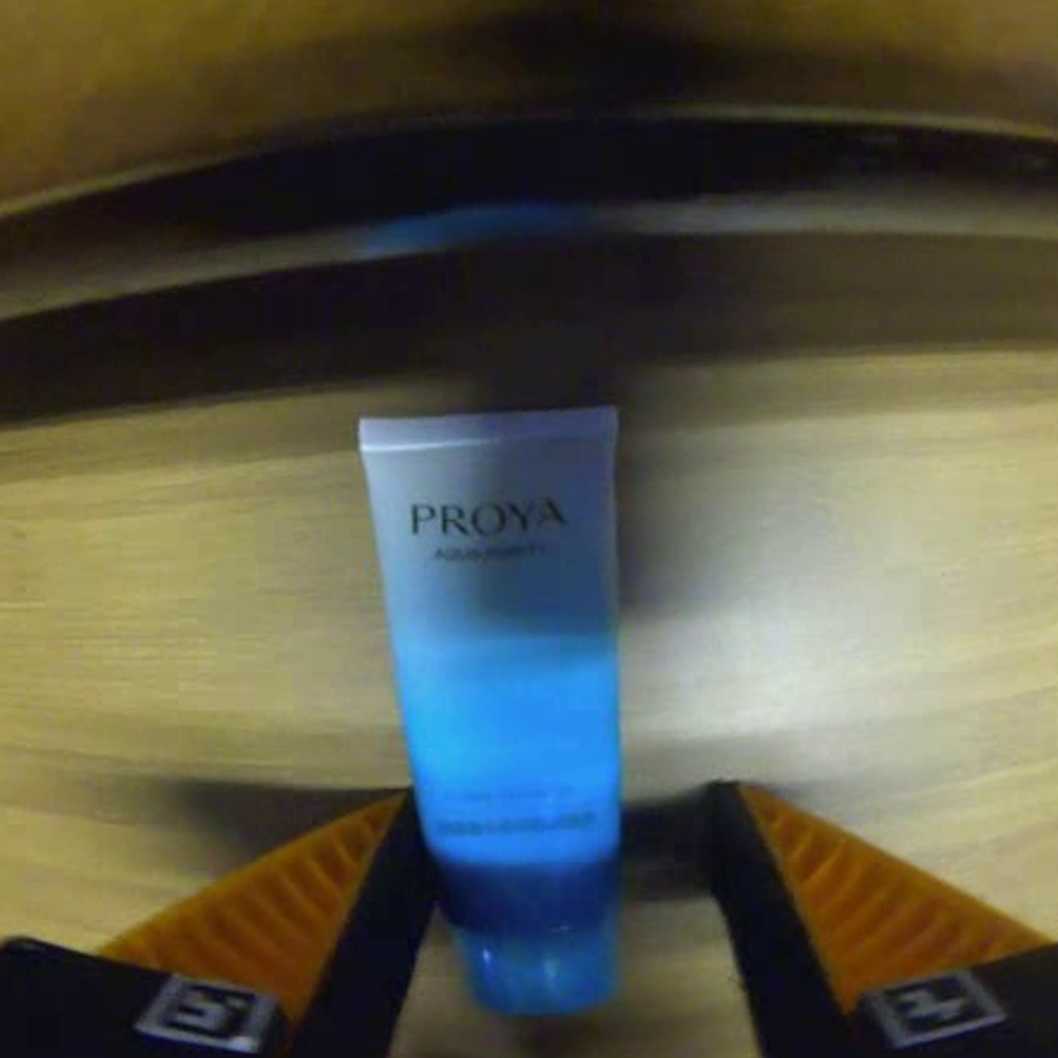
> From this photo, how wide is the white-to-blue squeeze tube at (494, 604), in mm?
That'd be about 33 millimeters.
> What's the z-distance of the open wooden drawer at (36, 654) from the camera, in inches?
It's about 5.8 inches away.
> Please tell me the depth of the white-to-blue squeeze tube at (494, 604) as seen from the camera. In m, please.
The white-to-blue squeeze tube at (494, 604) sits about 0.107 meters away.
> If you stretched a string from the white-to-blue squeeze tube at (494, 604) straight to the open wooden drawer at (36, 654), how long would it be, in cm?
Somewhere around 12.4 centimeters.
